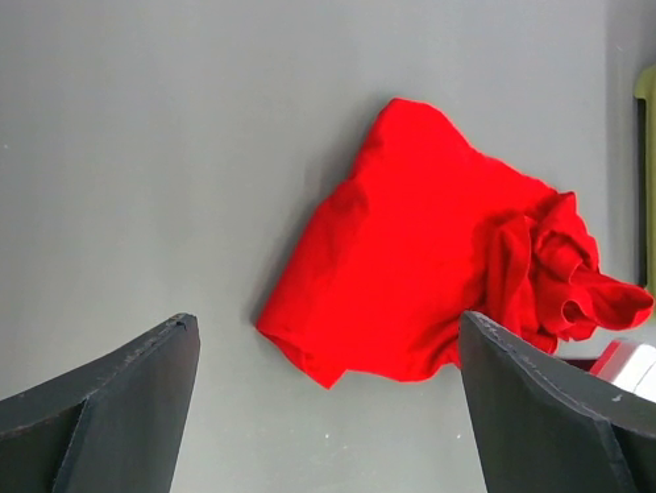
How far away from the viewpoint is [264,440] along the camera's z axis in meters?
0.369

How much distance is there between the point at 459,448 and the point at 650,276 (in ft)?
1.141

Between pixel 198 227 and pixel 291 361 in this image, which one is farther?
pixel 291 361

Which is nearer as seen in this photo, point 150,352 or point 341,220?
point 150,352

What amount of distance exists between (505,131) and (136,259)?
1.218 ft

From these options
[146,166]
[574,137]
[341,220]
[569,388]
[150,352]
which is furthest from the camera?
[574,137]

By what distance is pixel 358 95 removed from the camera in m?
0.415

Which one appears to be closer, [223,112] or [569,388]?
[569,388]

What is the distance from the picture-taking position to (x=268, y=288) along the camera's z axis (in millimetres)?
371

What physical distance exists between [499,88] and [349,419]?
0.344 m

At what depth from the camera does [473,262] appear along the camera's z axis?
461 mm

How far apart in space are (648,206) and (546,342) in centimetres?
27.3

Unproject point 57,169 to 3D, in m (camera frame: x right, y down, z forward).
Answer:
(-0.158, -0.045, 0.298)

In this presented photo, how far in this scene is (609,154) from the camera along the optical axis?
61.2cm

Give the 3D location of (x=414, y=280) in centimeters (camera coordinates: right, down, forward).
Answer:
(7.1, 2.8, 42.4)

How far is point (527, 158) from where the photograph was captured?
0.529 meters

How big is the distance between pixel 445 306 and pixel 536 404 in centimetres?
36.4

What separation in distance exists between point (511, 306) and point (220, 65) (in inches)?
12.32

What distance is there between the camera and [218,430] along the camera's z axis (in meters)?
0.350

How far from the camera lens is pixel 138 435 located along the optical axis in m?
0.103

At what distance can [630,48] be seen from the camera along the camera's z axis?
2.092ft

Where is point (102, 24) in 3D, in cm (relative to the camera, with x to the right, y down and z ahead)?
(-13.7, -13.5, 31.2)

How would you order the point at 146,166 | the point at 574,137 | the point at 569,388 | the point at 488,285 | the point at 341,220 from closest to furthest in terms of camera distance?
the point at 569,388 < the point at 146,166 < the point at 341,220 < the point at 488,285 < the point at 574,137
